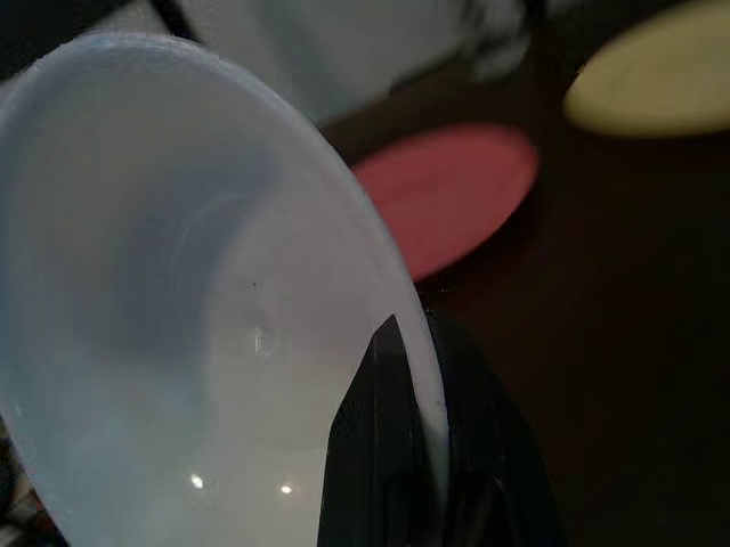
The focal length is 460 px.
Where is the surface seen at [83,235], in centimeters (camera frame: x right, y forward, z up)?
(-8.4, 13.8, 0.9)

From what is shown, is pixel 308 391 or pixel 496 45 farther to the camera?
pixel 496 45

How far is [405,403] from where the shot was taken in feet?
0.229

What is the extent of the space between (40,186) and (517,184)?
289 millimetres

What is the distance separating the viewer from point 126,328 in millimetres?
151

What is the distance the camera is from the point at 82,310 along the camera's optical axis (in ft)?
0.489

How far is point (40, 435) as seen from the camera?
0.150m

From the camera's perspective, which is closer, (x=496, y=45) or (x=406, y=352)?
(x=406, y=352)

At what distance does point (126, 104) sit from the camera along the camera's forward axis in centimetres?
10.1

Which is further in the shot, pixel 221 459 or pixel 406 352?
pixel 221 459

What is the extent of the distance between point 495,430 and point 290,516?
3.47 inches

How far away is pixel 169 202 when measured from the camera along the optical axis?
12.8 cm

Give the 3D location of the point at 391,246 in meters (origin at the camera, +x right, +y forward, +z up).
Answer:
(0.004, 0.068, 0.003)

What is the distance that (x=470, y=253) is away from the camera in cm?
30.4

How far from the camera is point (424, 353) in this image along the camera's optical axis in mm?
69

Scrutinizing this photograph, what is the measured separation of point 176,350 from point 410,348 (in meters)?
0.107

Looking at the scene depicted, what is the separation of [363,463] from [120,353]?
0.119 meters

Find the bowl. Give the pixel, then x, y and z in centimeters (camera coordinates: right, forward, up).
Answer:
[171,331], at (-6.3, 14.9, -2.1)
